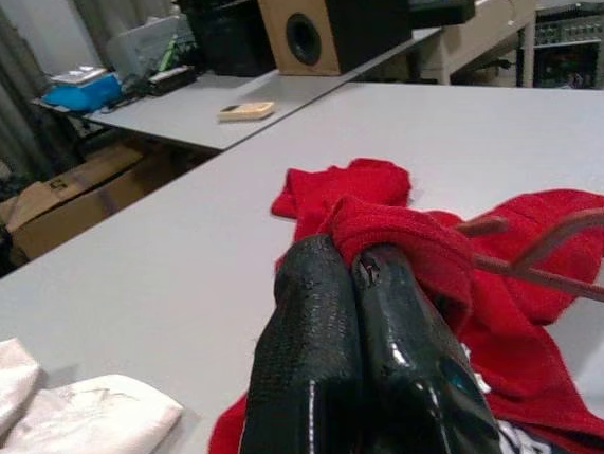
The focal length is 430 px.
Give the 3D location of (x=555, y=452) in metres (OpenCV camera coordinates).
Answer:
(0.131, 0.116, 0.219)

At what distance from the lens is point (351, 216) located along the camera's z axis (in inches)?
3.41

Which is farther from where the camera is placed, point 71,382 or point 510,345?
point 71,382

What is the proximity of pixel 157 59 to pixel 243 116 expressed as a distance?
69.7 centimetres

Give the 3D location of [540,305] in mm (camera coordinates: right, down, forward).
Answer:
(146, 48, 260)

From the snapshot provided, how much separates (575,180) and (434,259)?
0.43 m

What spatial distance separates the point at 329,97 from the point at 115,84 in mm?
794

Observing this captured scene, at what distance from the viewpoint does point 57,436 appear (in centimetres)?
29.4

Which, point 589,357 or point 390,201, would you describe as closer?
point 589,357

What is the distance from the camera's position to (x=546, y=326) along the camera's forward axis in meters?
0.29

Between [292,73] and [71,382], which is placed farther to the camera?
[292,73]

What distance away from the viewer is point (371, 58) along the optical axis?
955 mm

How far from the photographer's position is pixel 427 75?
1150 mm

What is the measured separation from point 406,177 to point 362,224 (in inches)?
16.02

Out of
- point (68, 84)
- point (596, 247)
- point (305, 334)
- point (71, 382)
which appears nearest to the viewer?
point (305, 334)

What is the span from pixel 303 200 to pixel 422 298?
0.42m

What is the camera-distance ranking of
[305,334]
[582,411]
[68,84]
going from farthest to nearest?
[68,84]
[582,411]
[305,334]

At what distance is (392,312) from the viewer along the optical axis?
6.4 cm

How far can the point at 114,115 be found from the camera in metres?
1.17

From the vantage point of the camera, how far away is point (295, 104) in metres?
0.85

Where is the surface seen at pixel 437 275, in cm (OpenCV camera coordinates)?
(2.8, 1.0, 8.8)

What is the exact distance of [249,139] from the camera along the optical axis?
2.554ft

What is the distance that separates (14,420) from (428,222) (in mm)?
373
